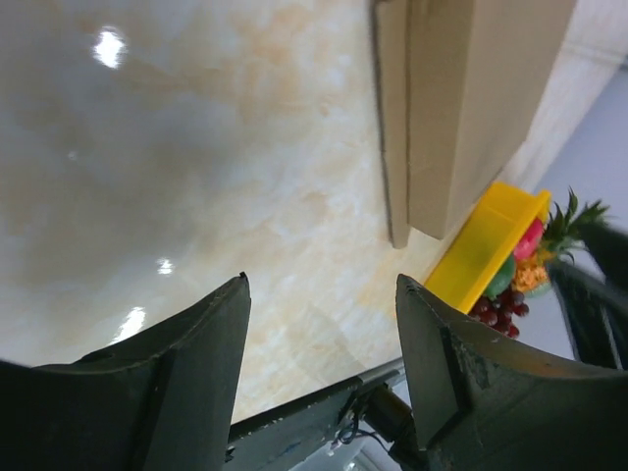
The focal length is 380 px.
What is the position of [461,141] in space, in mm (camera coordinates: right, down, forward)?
(79, -52, 210)

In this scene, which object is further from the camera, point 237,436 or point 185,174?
point 237,436

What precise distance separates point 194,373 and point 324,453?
0.575 metres

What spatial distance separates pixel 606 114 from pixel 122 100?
938mm

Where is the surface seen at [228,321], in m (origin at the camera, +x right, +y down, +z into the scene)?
(-0.027, 0.026, 0.116)

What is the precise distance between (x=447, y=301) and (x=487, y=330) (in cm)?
40.0

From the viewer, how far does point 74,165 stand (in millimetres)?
106

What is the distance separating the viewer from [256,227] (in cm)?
18.0

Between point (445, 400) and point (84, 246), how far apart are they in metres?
0.114

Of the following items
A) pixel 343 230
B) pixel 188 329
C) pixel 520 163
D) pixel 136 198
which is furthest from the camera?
pixel 520 163

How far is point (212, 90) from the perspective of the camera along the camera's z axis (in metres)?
0.124

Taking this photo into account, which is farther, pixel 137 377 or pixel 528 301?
pixel 528 301

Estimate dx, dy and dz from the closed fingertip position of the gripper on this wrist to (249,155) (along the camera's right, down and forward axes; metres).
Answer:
(-0.028, -0.051, 0.003)

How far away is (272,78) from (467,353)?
11.3cm

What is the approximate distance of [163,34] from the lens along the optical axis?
104 mm

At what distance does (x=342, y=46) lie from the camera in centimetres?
15.7

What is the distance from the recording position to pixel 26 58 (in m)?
0.086

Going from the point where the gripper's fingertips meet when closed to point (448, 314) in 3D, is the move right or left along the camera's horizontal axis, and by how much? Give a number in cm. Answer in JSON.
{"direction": "right", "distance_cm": 3.4}

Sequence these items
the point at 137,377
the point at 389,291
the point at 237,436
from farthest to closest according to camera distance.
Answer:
the point at 389,291 → the point at 237,436 → the point at 137,377

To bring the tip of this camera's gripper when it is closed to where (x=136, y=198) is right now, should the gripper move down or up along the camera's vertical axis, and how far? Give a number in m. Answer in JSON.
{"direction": "up", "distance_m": 0.031}

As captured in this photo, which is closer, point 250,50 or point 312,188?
point 250,50

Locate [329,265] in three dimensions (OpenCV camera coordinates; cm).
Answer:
(0.7, 2.0, 25.9)

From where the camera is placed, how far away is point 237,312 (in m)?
0.128

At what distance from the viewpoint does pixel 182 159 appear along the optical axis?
13.0 cm

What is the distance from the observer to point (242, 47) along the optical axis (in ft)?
0.407

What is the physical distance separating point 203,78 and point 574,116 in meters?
0.720

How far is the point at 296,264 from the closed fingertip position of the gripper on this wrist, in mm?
78
